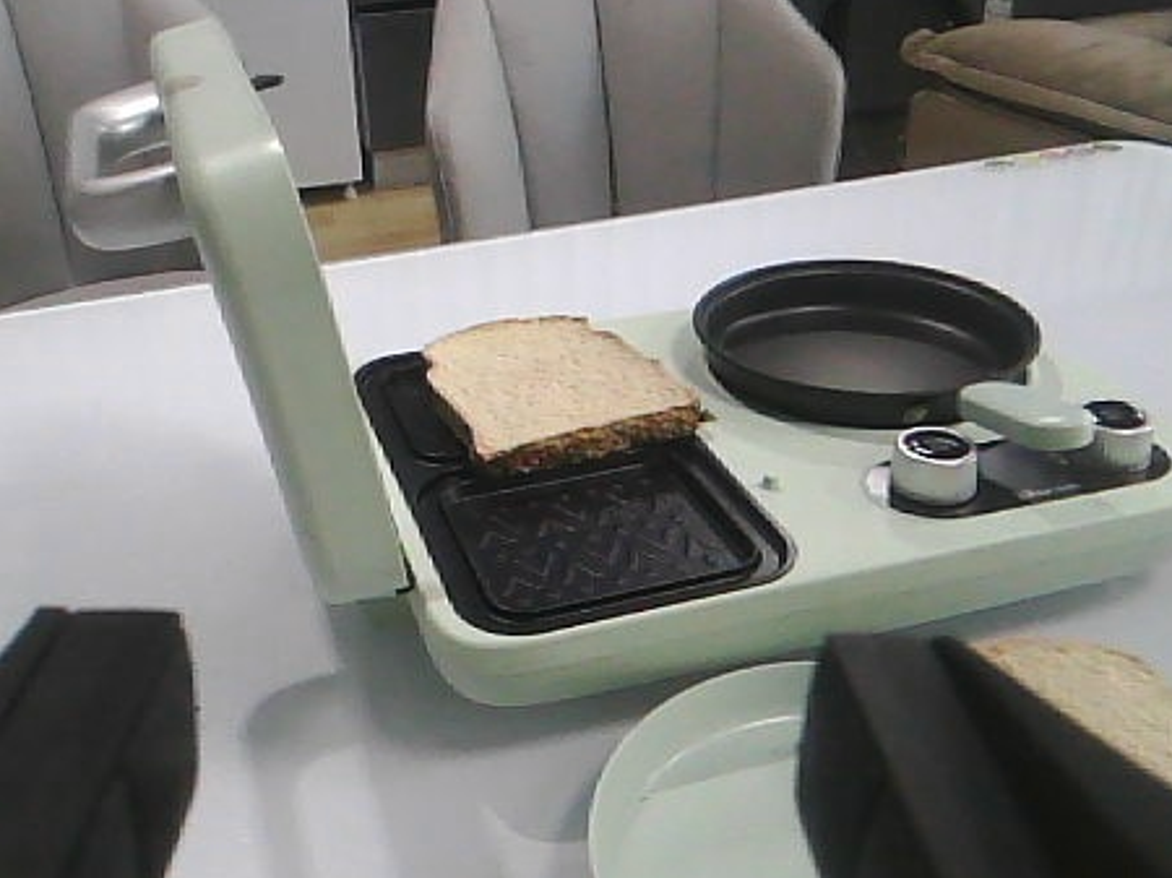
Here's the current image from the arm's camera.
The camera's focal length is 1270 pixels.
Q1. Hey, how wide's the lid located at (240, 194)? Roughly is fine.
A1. 0.03 m.

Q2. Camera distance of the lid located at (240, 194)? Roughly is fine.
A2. 0.34 m.

